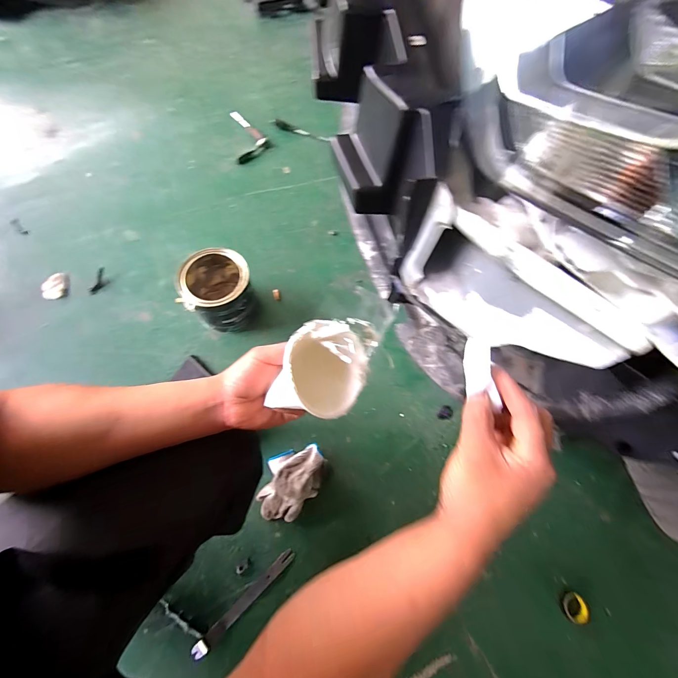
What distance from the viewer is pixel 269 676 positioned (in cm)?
25.9

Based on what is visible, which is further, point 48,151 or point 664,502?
point 48,151

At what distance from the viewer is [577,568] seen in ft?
2.234

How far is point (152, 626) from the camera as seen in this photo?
0.600 m

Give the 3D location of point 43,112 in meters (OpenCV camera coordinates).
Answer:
(-1.063, -0.814, 1.146)

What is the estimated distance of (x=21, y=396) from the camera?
0.328m

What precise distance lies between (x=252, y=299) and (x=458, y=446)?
0.736 m

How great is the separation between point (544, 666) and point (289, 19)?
2.473 metres

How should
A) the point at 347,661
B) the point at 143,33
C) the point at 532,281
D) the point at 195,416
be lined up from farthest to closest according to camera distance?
the point at 143,33 → the point at 195,416 → the point at 532,281 → the point at 347,661

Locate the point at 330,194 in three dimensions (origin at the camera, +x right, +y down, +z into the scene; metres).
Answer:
(-0.028, -0.488, 1.076)

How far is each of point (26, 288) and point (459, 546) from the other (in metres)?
1.220

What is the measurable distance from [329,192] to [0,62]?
1.500 m

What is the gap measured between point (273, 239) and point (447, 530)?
35.69 inches

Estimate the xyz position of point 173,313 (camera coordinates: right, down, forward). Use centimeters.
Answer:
(-45.0, -6.9, 86.6)

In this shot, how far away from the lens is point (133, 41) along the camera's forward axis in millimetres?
1347

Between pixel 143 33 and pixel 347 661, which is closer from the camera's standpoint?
pixel 347 661

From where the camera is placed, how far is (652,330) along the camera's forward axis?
266 mm

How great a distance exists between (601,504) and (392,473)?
496 mm

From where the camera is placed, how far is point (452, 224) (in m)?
0.324

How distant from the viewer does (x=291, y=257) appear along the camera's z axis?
96.1cm

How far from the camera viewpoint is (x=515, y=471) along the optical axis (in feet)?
0.852

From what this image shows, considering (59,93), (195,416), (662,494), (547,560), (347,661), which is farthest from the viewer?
(59,93)

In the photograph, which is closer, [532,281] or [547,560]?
[532,281]
